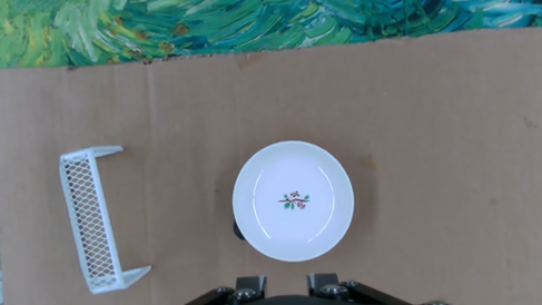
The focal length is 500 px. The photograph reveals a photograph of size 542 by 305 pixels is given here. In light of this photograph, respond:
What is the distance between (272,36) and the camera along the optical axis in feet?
1.474

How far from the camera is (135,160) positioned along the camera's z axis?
18.30 inches

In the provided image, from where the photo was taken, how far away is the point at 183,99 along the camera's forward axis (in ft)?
1.503

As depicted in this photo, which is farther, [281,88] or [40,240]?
[40,240]

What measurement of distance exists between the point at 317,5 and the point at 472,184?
8.10 inches

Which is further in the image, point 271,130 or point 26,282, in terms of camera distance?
point 26,282

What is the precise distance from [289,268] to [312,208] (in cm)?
5.9

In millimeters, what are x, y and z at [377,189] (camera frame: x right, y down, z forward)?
(93, 32, 434)

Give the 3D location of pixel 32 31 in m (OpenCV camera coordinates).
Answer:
(-0.221, -0.112, 0.480)

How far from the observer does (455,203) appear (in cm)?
42.5

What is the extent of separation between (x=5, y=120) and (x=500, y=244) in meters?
0.458

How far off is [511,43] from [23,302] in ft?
1.625

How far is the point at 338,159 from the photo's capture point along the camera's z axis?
1.438ft

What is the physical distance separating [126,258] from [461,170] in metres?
0.308

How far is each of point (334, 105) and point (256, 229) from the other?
128 millimetres

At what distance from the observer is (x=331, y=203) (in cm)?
42.7

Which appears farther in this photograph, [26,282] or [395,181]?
[26,282]

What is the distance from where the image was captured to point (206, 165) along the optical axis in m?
0.455

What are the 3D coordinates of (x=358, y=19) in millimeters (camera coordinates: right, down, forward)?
(77, -117, 439)

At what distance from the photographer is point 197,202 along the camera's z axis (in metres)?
0.457

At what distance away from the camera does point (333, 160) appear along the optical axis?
421 mm
